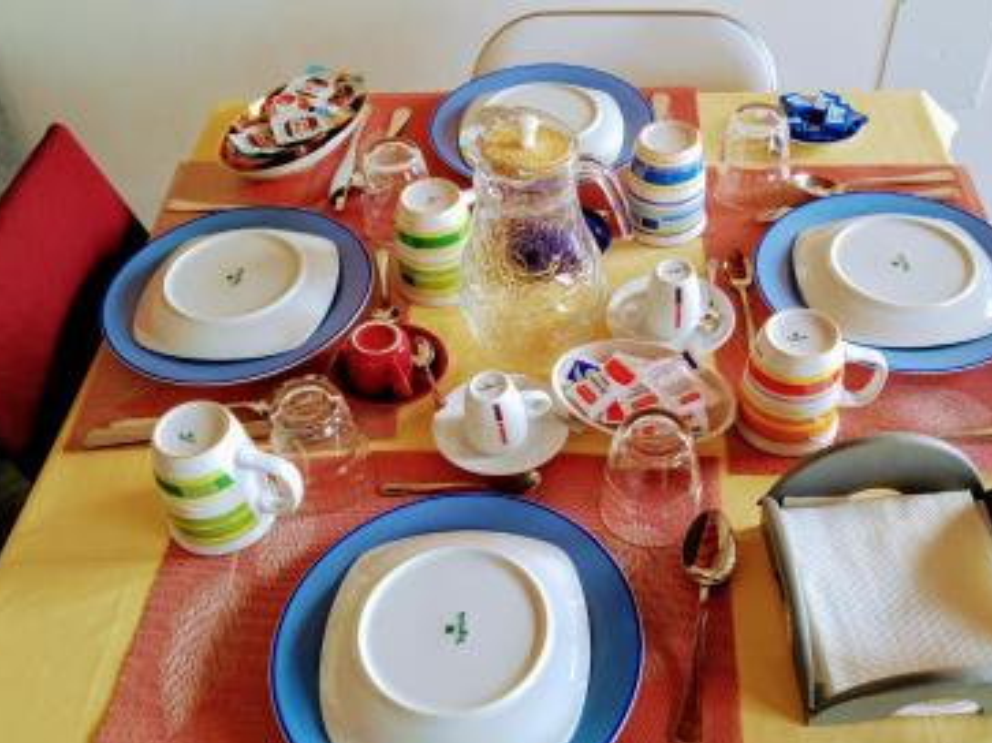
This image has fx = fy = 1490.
Along its longest axis, how long is the glass pitcher with lid? Answer in centimeters. A rough figure will do. Number only.
Answer: 23
Can you estimate how wide the glass pitcher with lid actually is? Answer in centimeters. A rough figure will do. Number only.
Answer: 15
How far does the white paper napkin located at column 903, row 588 sit from the glass pitcher with lid located at column 534, row 239? Answer in centimeters. A rough figure will do. Number only.
Answer: 47
Please report the distance between the lens and the glass pitcher with lid. Answer in centimeters. A rough figure will do. Number only.
Answer: 134
